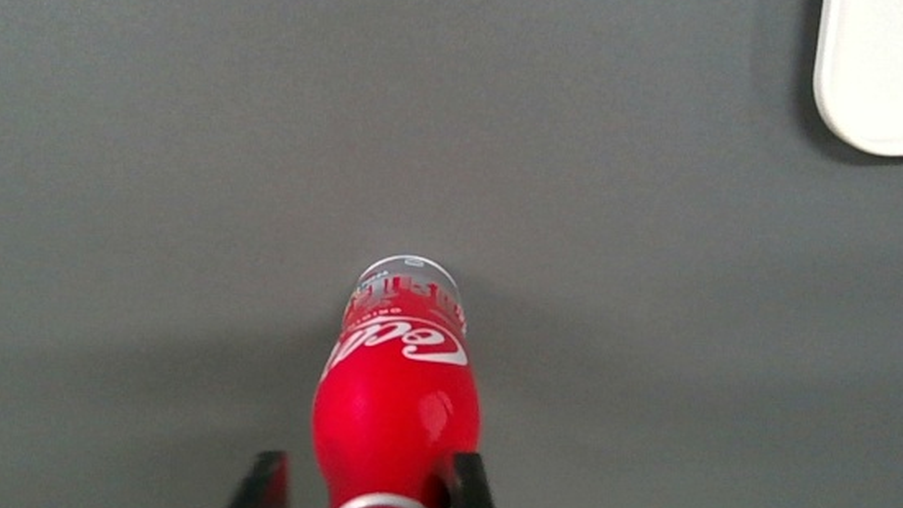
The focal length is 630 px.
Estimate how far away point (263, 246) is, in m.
0.29
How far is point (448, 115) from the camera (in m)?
0.27
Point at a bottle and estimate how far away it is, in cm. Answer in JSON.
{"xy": [397, 402], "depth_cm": 15.3}
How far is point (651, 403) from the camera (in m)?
0.30
